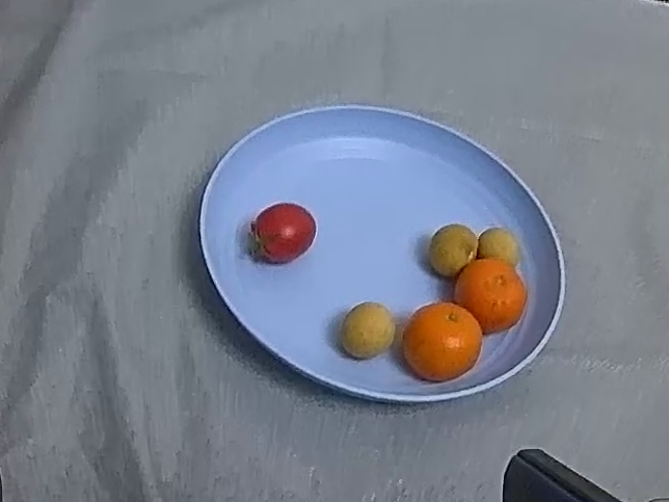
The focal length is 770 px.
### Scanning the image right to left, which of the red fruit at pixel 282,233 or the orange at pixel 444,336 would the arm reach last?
The red fruit.

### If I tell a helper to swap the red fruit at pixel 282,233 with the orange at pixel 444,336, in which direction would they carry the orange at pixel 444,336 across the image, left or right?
Left.

